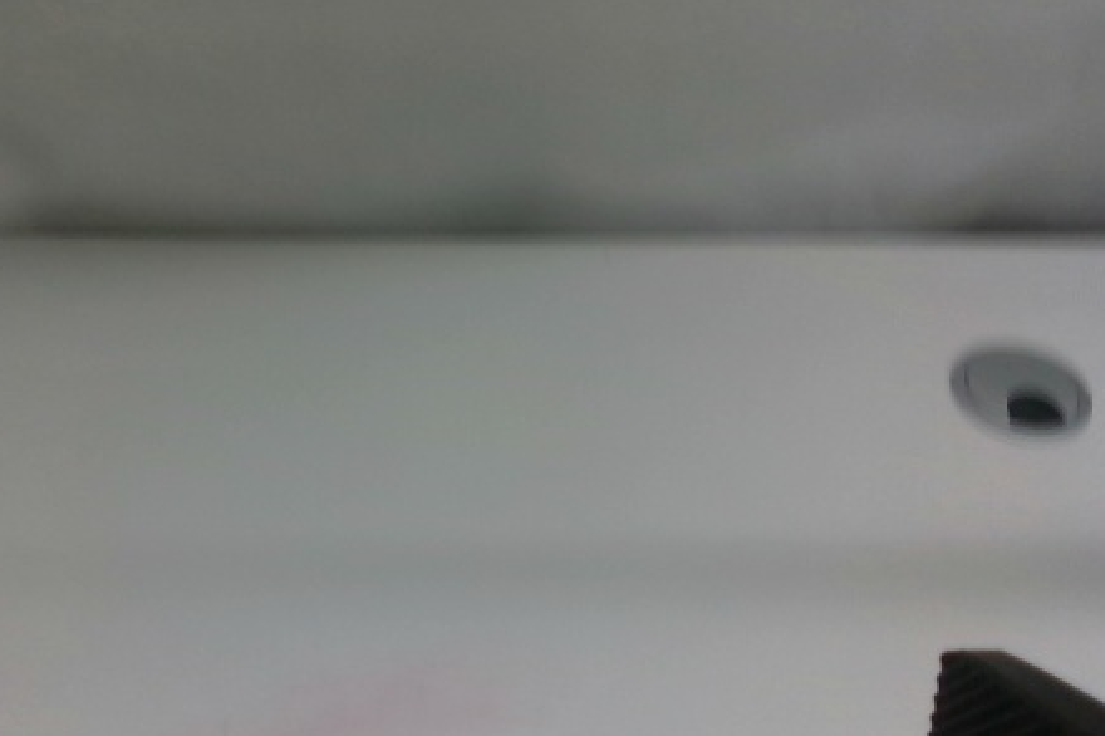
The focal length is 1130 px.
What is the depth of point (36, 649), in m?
0.405
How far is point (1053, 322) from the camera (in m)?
0.490
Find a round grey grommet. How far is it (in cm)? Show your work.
Location: (1018, 388)
Edge pixels: (953, 391), (1088, 391)
Size in the image = 1088 - 953 = 135 px
Actual size: about 5.3 cm
Depth = focal length * actual size / size in the image = 1130 * 5.3 / 135 = 44.4 cm
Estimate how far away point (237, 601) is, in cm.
41.5
